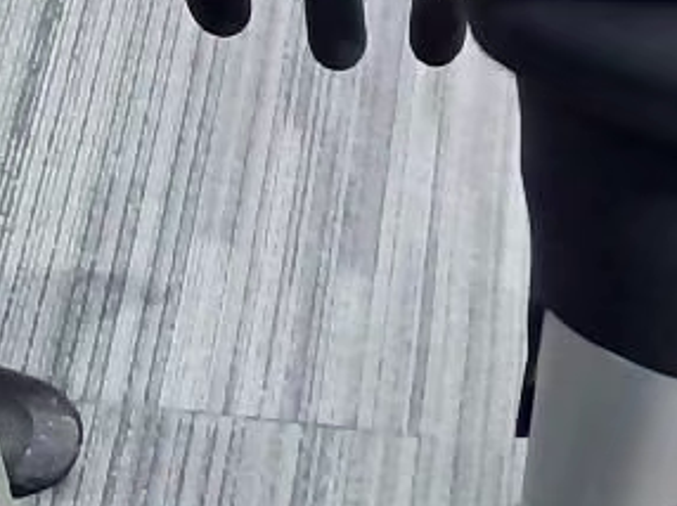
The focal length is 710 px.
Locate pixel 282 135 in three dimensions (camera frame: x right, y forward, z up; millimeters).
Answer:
(-38, 504, 82)

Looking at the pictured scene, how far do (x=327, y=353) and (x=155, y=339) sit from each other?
111 millimetres

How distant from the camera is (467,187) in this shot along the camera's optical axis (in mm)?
563

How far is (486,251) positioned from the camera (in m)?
0.56

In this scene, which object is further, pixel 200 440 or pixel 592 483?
pixel 200 440

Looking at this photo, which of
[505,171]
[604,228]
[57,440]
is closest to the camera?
[604,228]

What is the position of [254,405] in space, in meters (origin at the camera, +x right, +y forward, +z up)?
(-0.050, 0.486, -0.095)

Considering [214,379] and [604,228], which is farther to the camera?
[214,379]

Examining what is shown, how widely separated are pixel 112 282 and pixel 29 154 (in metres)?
0.09

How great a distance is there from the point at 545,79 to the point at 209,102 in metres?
0.45

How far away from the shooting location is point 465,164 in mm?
564

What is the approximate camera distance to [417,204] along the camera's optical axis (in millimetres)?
543

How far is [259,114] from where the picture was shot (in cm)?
49.9

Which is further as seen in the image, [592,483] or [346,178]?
[346,178]

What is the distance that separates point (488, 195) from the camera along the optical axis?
22.47 inches

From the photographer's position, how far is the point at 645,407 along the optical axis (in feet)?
0.21

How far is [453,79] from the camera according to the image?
56.3 centimetres

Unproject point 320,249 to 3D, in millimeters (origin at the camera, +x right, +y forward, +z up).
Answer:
(-11, 510, 4)

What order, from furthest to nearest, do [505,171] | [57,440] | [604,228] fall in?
1. [505,171]
2. [57,440]
3. [604,228]

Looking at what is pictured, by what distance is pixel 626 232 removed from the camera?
58mm

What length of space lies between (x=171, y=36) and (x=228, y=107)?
0.06 m

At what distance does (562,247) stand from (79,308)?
0.42m
